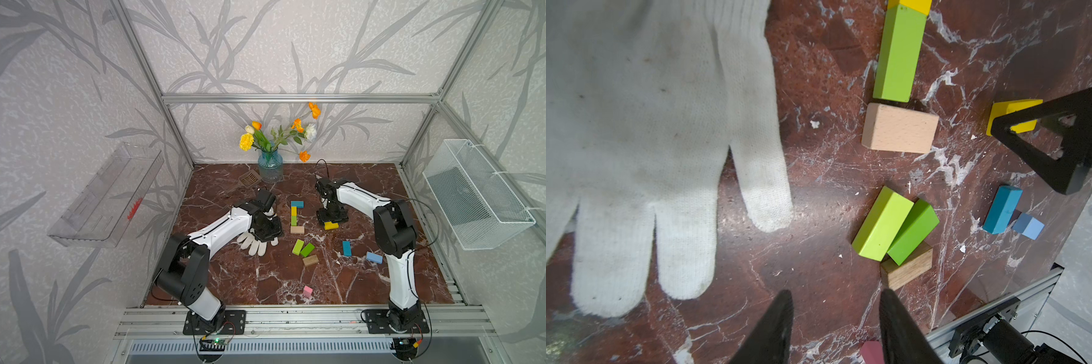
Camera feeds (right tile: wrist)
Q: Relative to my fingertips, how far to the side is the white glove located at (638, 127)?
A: Approximately 93 millimeters left.
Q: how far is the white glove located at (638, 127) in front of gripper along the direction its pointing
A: Close to 36 millimeters.
